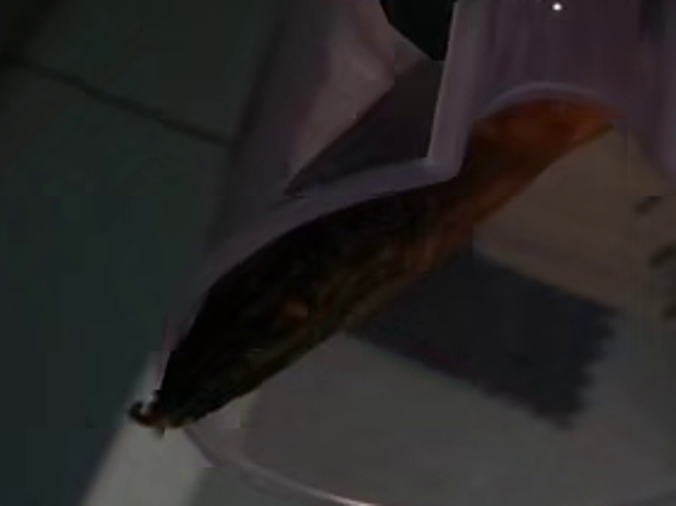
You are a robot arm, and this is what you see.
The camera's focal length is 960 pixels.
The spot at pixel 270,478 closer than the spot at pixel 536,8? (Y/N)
N

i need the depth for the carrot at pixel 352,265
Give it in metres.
0.106

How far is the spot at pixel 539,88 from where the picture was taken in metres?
0.091

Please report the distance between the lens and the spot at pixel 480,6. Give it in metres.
0.088

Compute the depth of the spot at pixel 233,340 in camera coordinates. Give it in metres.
0.103

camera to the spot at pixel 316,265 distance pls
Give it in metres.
0.105

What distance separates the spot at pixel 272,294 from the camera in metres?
0.104

